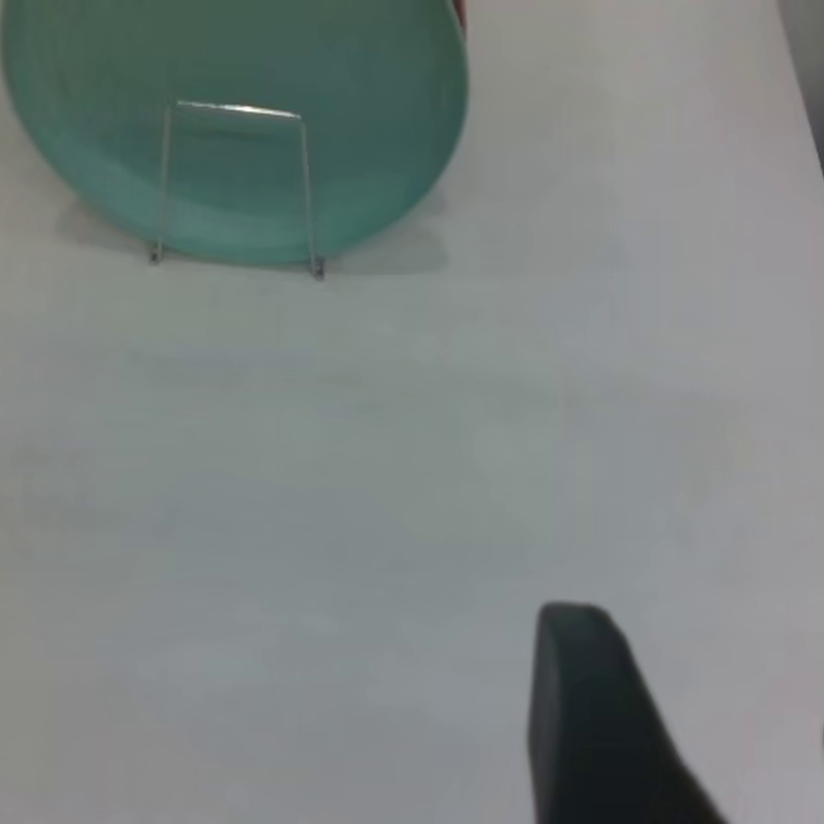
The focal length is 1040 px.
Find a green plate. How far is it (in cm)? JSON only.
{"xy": [371, 69], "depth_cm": 51.6}
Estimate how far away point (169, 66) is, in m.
0.522
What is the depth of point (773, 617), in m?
0.451
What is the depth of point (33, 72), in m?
0.503
